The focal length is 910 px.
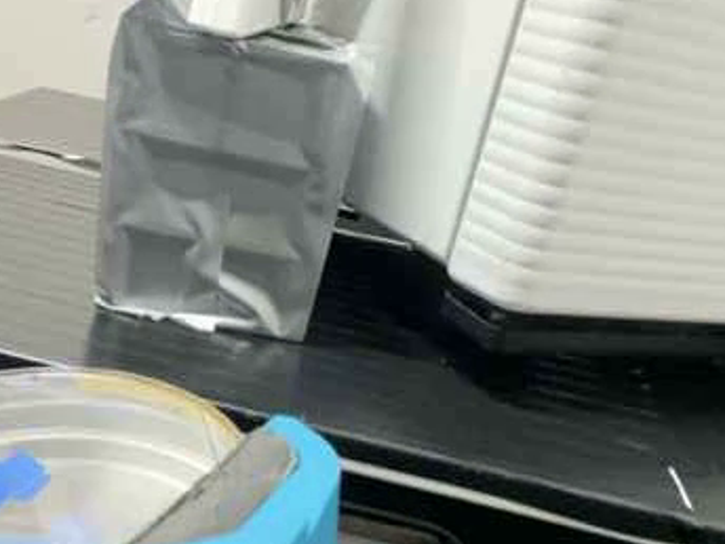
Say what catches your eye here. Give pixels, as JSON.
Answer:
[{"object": "clear lid", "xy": [114, 437]}]

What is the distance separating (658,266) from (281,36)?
0.17 metres

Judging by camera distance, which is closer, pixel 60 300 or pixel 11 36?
pixel 60 300

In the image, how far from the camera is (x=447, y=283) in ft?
1.23

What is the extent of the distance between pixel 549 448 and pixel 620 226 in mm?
84

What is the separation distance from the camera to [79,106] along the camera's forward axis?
80.8 cm

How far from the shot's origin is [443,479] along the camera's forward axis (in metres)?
0.30

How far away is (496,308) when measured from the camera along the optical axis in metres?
0.35

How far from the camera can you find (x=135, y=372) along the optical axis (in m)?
0.32

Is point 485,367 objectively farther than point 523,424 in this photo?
Yes

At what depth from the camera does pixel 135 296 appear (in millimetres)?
367

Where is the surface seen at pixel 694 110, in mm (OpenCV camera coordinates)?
(113, -55, 334)

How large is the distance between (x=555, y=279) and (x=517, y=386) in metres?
0.06

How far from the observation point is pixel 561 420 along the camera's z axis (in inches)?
13.82

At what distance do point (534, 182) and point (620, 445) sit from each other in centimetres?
10.2

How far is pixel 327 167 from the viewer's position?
350 millimetres

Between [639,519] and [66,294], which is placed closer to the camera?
[639,519]

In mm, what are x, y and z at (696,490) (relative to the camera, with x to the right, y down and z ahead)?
(113, 75, 319)
